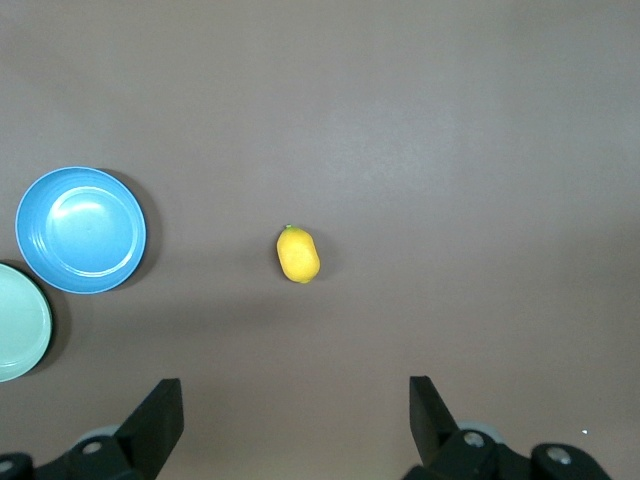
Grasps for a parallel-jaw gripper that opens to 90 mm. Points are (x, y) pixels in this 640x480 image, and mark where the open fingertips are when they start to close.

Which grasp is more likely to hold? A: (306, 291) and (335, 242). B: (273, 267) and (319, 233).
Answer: B

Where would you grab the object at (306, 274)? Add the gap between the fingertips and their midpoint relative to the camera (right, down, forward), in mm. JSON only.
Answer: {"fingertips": [[274, 260], [322, 246]], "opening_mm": 77, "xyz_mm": [-37, 18, 602]}

